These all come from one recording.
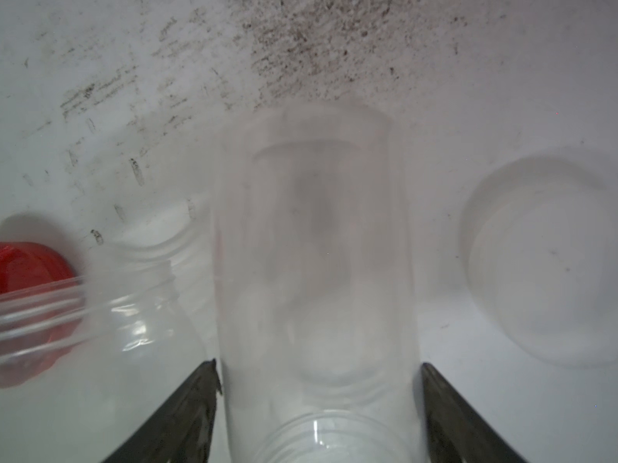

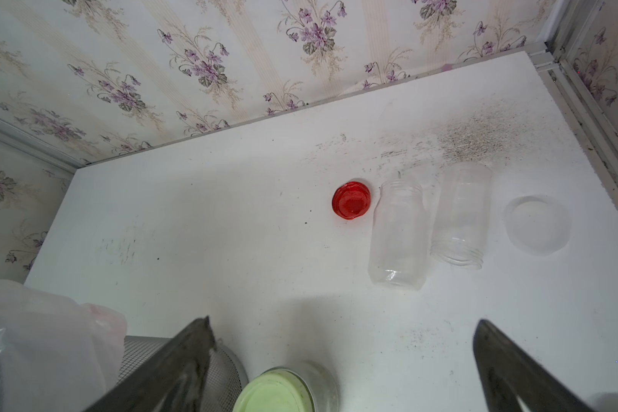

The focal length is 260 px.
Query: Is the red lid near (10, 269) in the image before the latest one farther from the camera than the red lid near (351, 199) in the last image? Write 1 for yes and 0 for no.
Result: 0
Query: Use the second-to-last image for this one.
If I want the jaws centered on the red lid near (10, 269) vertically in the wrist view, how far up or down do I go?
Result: Up 1.2 cm
